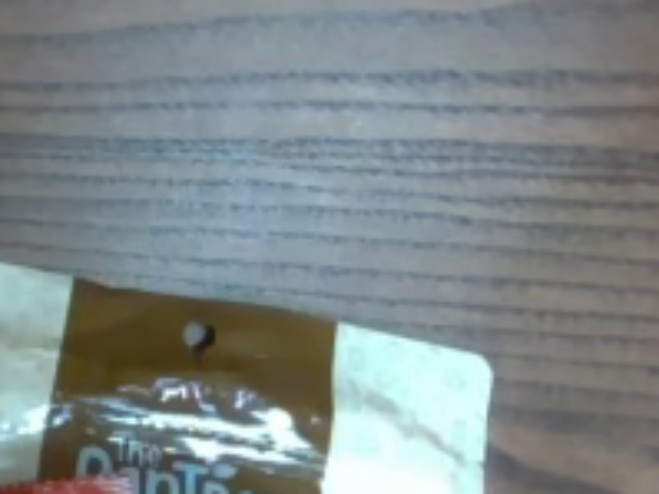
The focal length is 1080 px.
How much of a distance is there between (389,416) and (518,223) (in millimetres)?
62

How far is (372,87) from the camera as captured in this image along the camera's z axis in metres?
0.29

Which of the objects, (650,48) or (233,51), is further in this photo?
(650,48)

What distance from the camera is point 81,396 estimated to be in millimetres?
254

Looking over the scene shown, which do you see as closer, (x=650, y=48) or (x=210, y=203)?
(x=210, y=203)

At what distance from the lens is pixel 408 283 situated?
29.5 centimetres

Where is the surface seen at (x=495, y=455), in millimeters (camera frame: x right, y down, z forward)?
(42, 55, 301)

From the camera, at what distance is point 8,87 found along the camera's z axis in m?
0.27

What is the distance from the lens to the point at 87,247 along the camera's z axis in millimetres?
272

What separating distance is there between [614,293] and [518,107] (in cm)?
5.5

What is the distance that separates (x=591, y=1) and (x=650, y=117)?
3.4 centimetres

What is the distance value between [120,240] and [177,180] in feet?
0.07

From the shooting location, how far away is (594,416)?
0.31m

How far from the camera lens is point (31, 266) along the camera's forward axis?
26.8cm

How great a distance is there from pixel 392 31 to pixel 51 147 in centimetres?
9.3

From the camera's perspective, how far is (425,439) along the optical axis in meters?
0.29

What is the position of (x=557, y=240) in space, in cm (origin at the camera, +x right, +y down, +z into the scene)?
(5.7, -0.1, 30.6)

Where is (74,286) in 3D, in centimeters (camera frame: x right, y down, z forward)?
(-6.5, 1.0, 26.9)

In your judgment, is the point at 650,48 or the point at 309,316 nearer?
the point at 309,316

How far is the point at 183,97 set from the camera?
27.9 centimetres

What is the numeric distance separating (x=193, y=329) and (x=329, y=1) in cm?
9.1
